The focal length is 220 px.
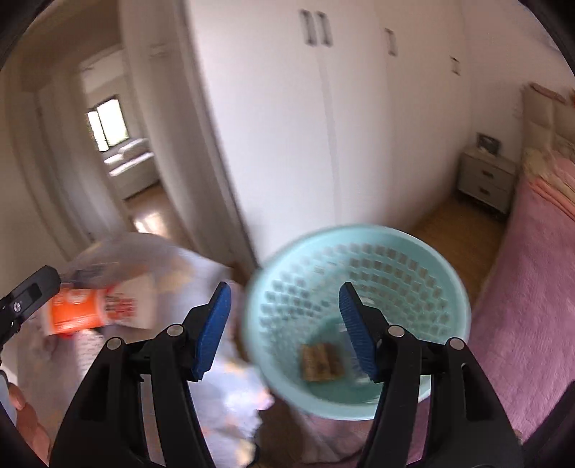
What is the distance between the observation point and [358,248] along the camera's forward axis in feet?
1.12

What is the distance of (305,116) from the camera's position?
56.3 cm

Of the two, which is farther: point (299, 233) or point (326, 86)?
point (299, 233)

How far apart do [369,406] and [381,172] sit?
0.90m

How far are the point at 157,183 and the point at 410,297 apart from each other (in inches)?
158.14

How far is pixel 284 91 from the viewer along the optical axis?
49.3 cm

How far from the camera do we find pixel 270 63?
434 mm

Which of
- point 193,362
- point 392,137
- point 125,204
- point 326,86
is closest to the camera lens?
point 193,362

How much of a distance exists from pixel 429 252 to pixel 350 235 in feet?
0.41

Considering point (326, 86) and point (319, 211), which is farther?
point (319, 211)

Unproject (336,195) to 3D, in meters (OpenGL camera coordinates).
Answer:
(0.179, 0.138, -0.777)

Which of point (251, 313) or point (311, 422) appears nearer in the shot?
point (251, 313)

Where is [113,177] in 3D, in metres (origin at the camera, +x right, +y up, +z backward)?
(-2.854, 0.935, -2.766)

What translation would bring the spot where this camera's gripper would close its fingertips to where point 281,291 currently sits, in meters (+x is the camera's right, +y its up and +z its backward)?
(-0.007, -0.043, -0.175)

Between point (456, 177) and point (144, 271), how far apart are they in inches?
83.62

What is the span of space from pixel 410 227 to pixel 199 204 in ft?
4.25

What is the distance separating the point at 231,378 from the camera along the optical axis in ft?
0.73

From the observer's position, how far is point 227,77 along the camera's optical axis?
0.40 m

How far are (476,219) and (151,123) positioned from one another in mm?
2181

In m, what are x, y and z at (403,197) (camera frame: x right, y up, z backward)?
(0.628, 0.197, -1.064)

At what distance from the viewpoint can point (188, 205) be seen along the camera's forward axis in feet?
3.58

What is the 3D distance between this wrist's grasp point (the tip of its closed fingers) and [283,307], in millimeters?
193

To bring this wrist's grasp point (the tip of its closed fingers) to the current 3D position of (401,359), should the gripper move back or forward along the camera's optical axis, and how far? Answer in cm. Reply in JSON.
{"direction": "back", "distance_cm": 7.2}

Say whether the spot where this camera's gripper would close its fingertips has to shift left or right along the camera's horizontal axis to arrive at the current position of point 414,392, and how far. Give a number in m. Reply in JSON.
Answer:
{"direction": "right", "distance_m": 0.036}

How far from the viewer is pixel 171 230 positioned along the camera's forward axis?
202.7 cm

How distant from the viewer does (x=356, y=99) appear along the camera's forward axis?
2.055 ft

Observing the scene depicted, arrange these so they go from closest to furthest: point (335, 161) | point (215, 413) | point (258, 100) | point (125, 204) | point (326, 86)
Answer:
point (215, 413) < point (258, 100) < point (326, 86) < point (335, 161) < point (125, 204)
